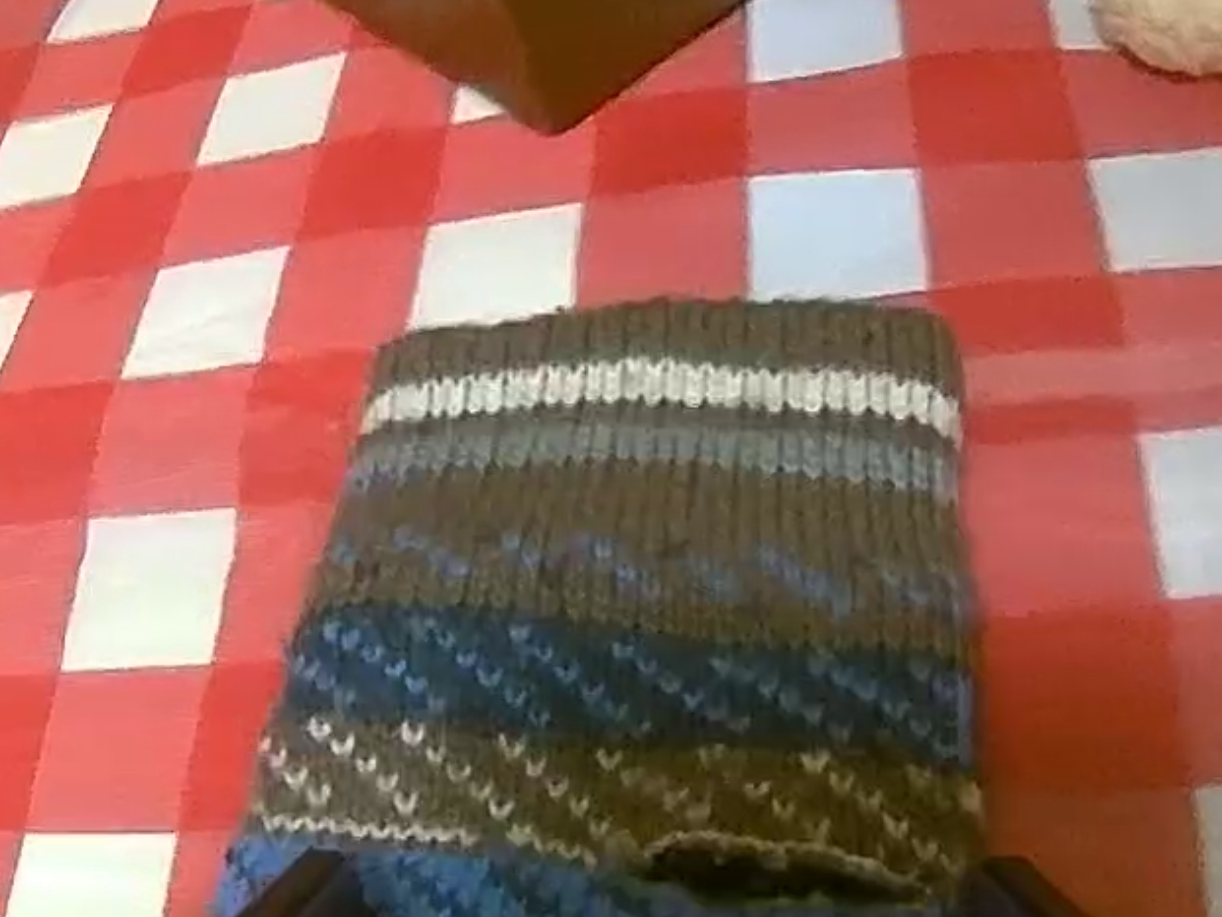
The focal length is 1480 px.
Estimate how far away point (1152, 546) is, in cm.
18.8
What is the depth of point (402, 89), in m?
0.268
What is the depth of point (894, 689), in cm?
15.7
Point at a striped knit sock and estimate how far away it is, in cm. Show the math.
Pixel: (624, 705)
Opposite edges: (256, 796), (974, 792)
Size in the image = √((974 − 256)² + (796 − 792)²) = 718 px
Physical size ≈ 7.9 cm
Distance = focal length × physical size / size in the image = 1480 × 7.9 / 718 = 16.3 cm
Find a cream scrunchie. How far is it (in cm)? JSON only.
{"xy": [1181, 20], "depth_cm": 22.4}
